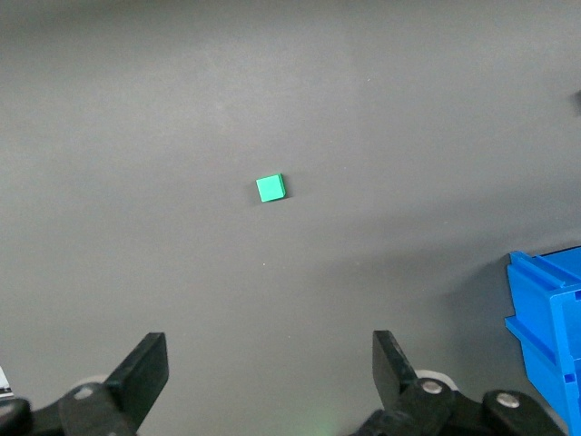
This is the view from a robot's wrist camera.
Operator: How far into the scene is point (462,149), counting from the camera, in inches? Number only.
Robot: 22
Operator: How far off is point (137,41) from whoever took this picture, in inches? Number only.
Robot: 21
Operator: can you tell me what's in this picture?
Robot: a small green cube sits on a plain grey surface, with a blue plastic bin off to the right and two black gripper fingers at the bottom.
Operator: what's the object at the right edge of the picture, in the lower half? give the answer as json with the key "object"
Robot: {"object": "blue plastic bin"}
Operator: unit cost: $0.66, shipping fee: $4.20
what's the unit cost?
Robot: the unit cost is $0.66.
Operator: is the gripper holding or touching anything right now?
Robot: no, the gripper is open and isn't holding or touching anything.
